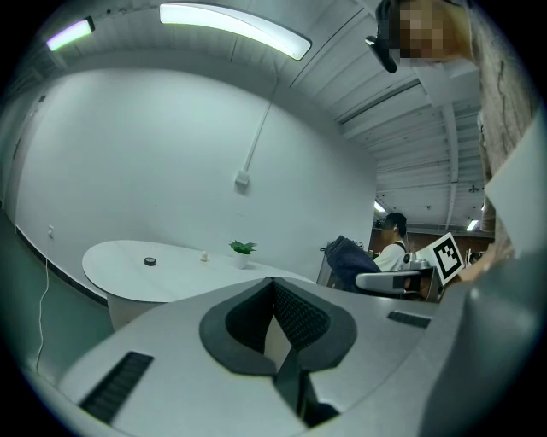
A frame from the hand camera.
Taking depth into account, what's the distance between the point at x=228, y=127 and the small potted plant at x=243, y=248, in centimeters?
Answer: 87.3
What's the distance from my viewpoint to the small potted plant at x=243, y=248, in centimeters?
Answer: 69.7
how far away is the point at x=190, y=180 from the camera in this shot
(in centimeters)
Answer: 73.9
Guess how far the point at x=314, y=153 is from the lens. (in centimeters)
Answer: 115.2
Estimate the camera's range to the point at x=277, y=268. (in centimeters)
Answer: 100.9
